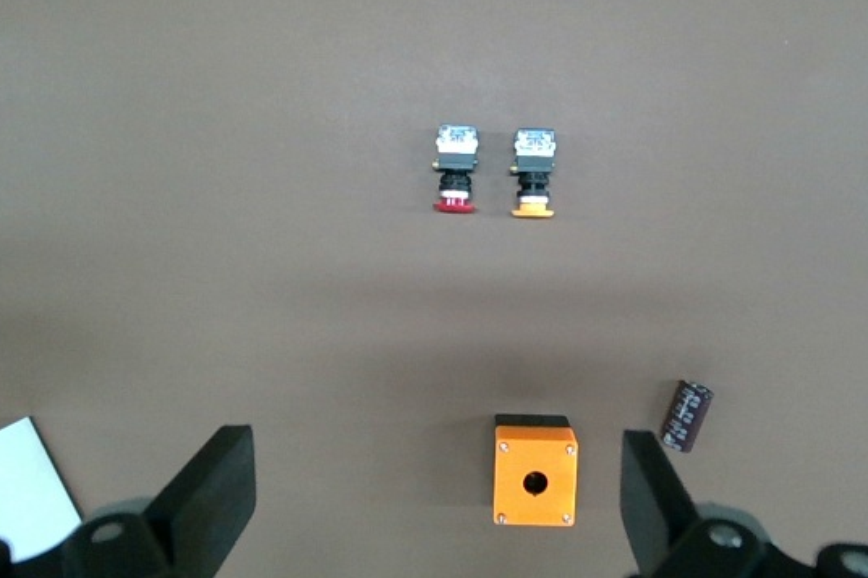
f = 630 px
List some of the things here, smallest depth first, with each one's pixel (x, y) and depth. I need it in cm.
yellow push button switch: [536, 457]; 55.1 cm
black cylindrical capacitor: [690, 403]; 58.8 cm

